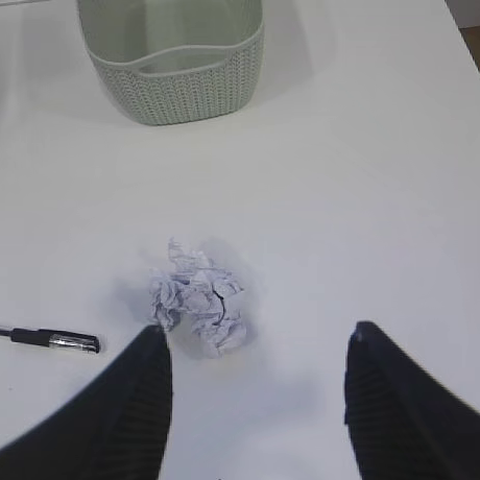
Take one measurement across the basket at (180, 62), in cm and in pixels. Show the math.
Physical size ≈ 13.7 cm
Edges: (94, 62), (261, 62)
Size in the image = 261 - 94 = 167 px
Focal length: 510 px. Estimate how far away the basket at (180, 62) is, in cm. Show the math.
Depth = focal length * physical size / size in the image = 510 * 13.7 / 167 = 41.8 cm
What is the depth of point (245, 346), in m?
0.385
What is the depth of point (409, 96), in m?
0.493
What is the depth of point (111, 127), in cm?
48.8
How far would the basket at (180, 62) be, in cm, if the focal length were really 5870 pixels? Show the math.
Depth = focal length * physical size / size in the image = 5870 * 13.7 / 167 = 481.6 cm
